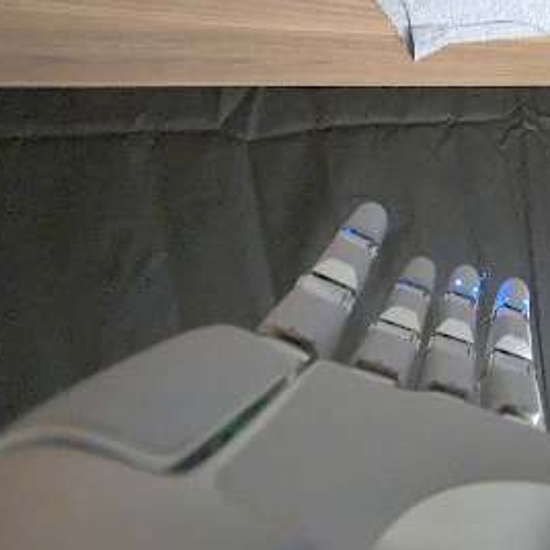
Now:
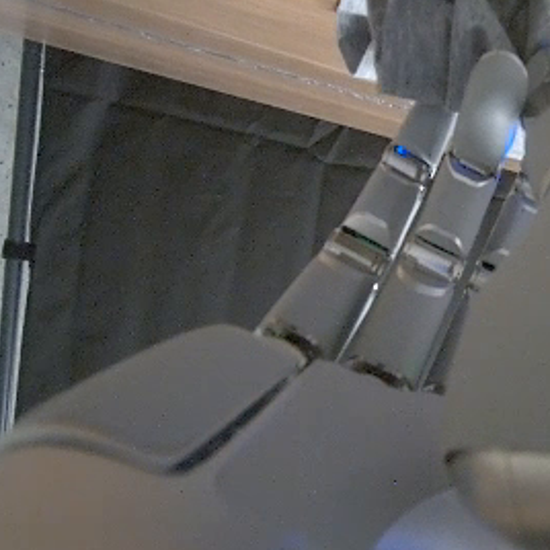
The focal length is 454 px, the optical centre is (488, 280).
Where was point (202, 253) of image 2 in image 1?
[126, 300]
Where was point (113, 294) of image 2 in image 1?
[25, 390]
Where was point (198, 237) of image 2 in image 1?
[113, 281]
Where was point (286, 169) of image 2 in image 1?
[200, 162]
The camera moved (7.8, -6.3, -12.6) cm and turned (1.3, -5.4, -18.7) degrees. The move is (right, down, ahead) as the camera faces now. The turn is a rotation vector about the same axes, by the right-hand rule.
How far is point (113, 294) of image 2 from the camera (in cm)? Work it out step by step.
Same point in image 1: (25, 390)
Lens distortion: small, but non-square pixels can throw off triangulation
Depth by eye ≈ 73.0 cm
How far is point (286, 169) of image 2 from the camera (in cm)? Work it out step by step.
Same point in image 1: (200, 162)
Lens distortion: small, but non-square pixels can throw off triangulation
Depth by eye ≈ 75.6 cm
